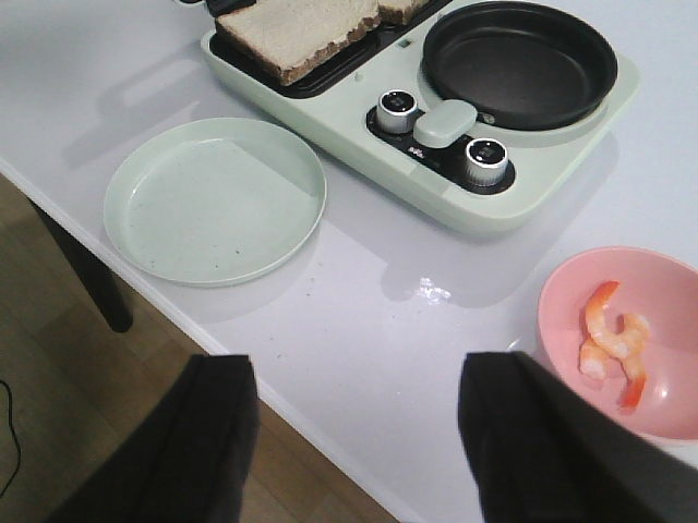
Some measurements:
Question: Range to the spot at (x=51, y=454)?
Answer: 116.3 centimetres

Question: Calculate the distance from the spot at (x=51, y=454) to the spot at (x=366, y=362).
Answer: 107.1 centimetres

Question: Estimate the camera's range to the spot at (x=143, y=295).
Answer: 42.5 centimetres

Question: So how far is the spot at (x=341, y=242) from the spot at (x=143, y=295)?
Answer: 16.4 centimetres

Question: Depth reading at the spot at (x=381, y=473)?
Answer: 34.6 centimetres

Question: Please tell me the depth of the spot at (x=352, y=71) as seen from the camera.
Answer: 49.0 centimetres

